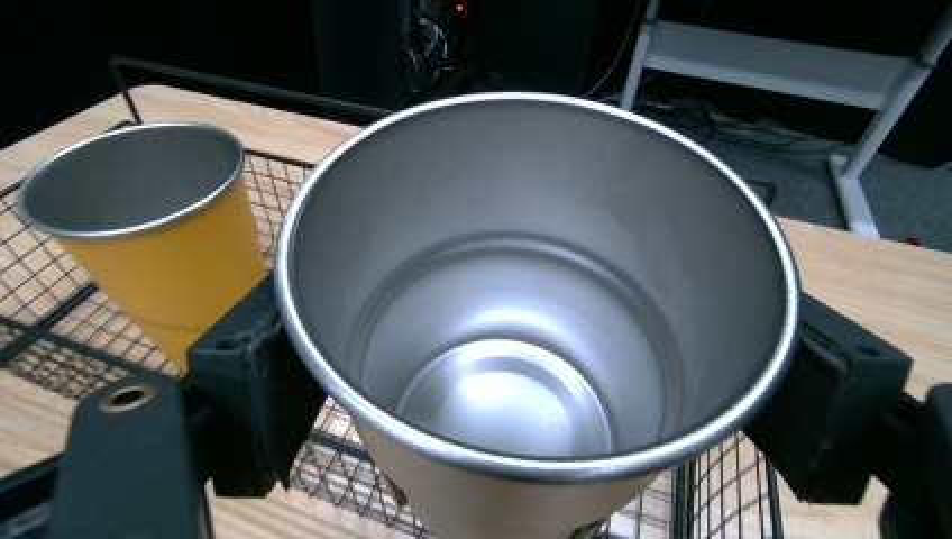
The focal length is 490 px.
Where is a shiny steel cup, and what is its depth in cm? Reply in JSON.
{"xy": [138, 196], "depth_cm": 24.5}
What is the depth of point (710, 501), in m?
0.221
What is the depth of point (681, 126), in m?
1.816
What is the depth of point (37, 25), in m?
0.908
